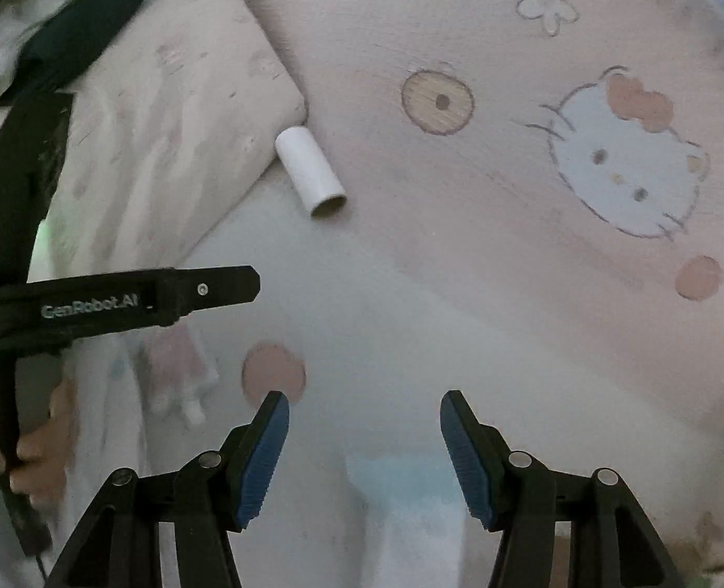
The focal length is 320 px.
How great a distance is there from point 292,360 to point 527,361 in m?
0.259

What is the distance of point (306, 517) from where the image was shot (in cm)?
26.5

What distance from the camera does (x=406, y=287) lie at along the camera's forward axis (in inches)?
13.27

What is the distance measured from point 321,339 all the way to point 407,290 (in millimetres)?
104

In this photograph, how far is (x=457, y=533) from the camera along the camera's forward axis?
281 millimetres

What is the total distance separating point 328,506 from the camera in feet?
0.900

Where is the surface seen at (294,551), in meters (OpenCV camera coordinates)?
(-0.070, 0.266, 0.247)

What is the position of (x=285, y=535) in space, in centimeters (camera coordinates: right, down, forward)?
(-7.9, 24.7, 25.3)

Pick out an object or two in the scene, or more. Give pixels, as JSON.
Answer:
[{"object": "pillow", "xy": [163, 117]}, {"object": "dark strap", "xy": [83, 37]}, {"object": "cloth", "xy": [516, 273]}]

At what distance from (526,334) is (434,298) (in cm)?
11.8

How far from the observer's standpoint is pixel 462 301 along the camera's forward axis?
0.335 meters

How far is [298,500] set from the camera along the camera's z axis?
27.0cm

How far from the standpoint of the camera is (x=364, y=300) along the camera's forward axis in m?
0.327

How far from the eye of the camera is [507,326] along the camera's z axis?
33.2 cm
